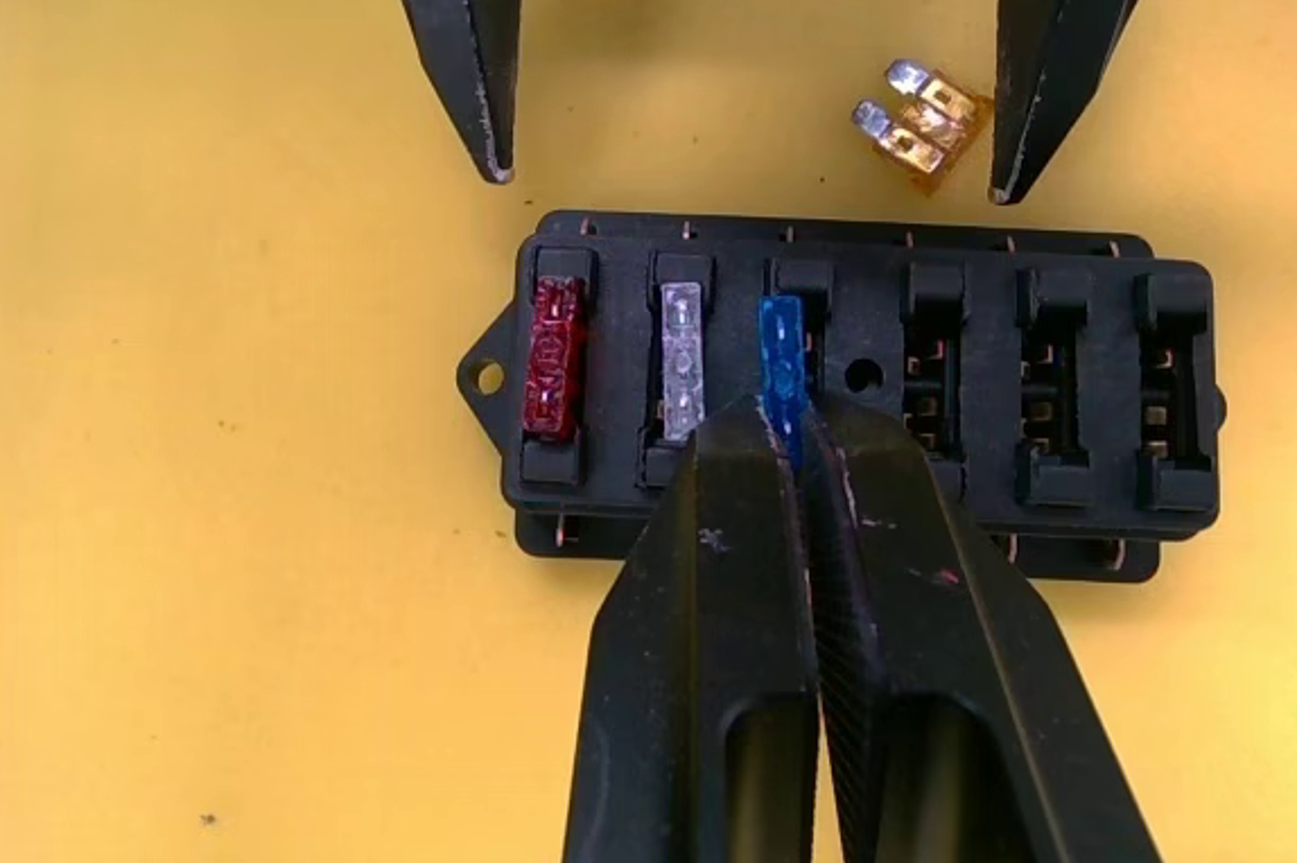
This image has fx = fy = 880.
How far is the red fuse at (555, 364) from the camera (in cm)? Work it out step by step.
Actual size ≈ 2.0 cm
Opposite edges: (548, 441), (563, 279)
Size in the image = √((563 - 548)² + (441 - 279)²) = 163 px
Distance from the camera = focal length · actual size / size in the image = 880 · 2.0 / 163 = 10.8 cm
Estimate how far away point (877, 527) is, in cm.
6.9
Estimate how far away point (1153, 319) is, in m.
0.110
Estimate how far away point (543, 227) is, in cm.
12.8
